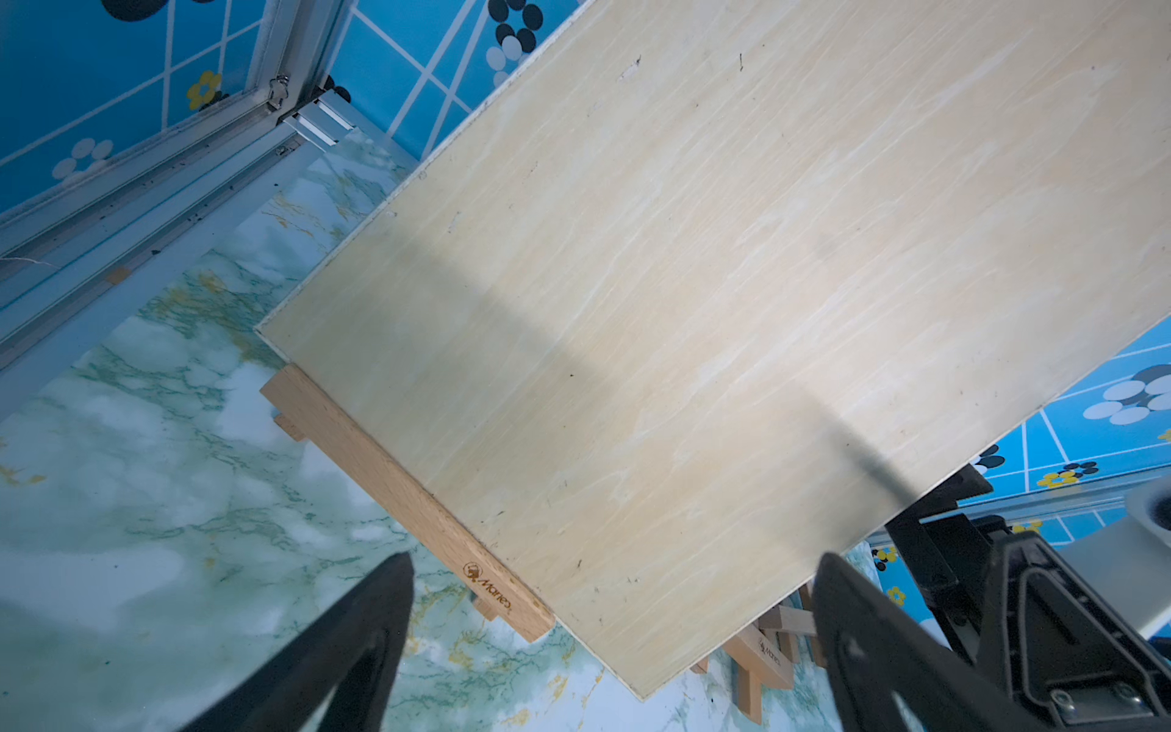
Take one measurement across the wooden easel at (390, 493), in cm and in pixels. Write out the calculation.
Physical size ≈ 19.3 cm
Edges: (271, 379), (541, 637)
Size in the image = √((541 - 271)² + (637 - 379)²) = 373 px
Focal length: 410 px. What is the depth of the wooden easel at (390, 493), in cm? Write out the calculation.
Depth = focal length · physical size / size in the image = 410 · 19.3 / 373 = 21.2 cm
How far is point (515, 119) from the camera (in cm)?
16.9
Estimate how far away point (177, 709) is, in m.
0.171
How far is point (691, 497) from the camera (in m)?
0.211
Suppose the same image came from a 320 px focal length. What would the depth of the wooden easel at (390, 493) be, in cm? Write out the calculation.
Depth = focal length · physical size / size in the image = 320 · 19.3 / 373 = 16.6 cm
